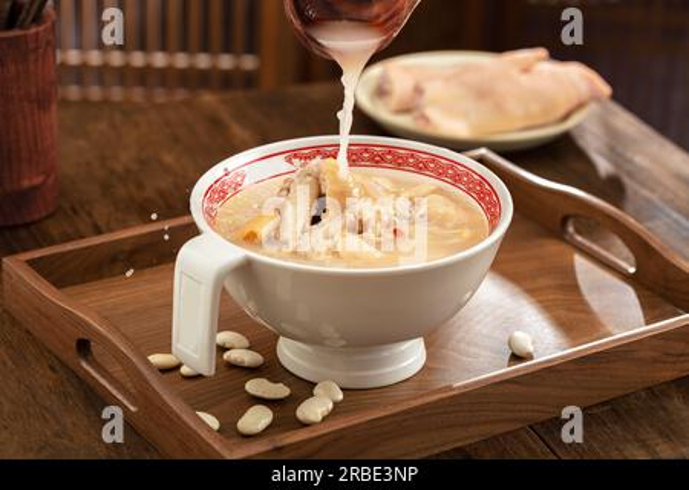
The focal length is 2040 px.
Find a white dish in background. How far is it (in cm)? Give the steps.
Pixel: (446, 140)
Opposite edges: (357, 88), (562, 133)
Span in pixels = sqrt((562 - 357)^2 + (133 - 88)^2) = 210 px
Real span ≈ 15.8 cm
Depth = focal length * real span / span in pixels = 2040 * 15.8 / 210 = 153.5 cm
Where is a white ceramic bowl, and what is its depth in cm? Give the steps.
Pixel: (320, 296)
Opposite edges: (176, 299), (501, 238)
Span in pixels = sqrt((501 - 176)^2 + (299 - 238)^2) = 331 px
Real span ≈ 17.8 cm
Depth = focal length * real span / span in pixels = 2040 * 17.8 / 331 = 109.7 cm
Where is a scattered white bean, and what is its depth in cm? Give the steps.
Pixel: (267, 389)
Opposite edges: (244, 385), (290, 392)
Span in pixels = sqrt((290 - 244)^2 + (392 - 385)^2) = 47 px
Real span ≈ 2.6 cm
Depth = focal length * real span / span in pixels = 2040 * 2.6 / 47 = 112.9 cm
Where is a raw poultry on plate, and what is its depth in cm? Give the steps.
Pixel: (490, 94)
Opposite edges: (380, 97), (610, 88)
Span in pixels = sqrt((610 - 380)^2 + (97 - 88)^2) = 230 px
Real span ≈ 17.6 cm
Depth = focal length * real span / span in pixels = 2040 * 17.6 / 230 = 156.1 cm
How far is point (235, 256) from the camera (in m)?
1.067
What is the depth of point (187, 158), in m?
1.486
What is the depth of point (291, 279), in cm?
107.3
